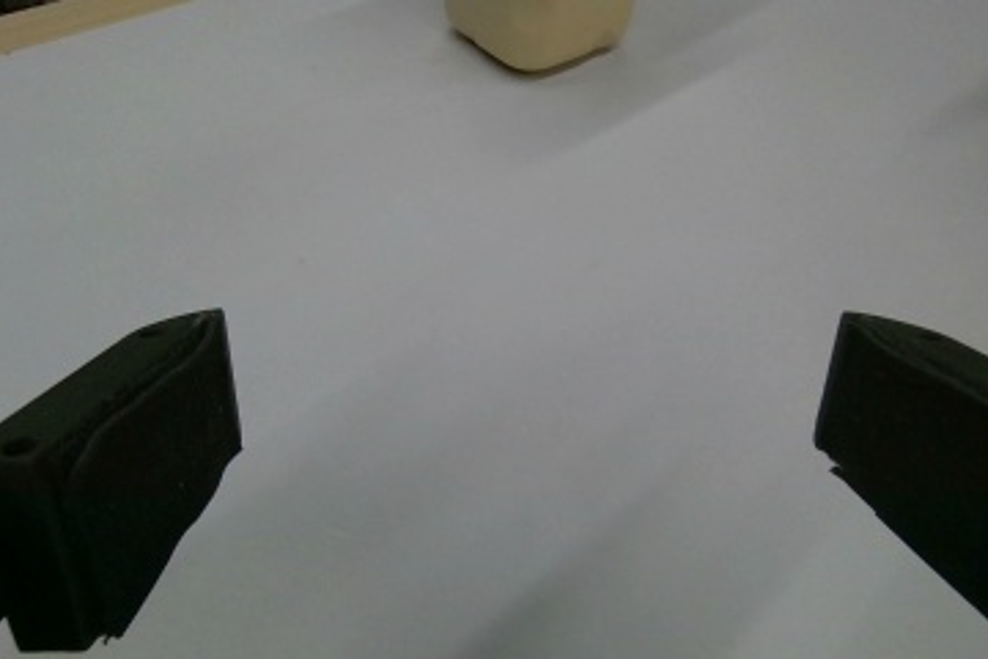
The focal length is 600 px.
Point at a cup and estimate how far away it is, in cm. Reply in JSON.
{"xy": [536, 31], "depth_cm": 27.8}
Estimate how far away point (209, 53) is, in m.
0.308
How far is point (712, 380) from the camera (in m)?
0.194
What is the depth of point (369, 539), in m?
0.159
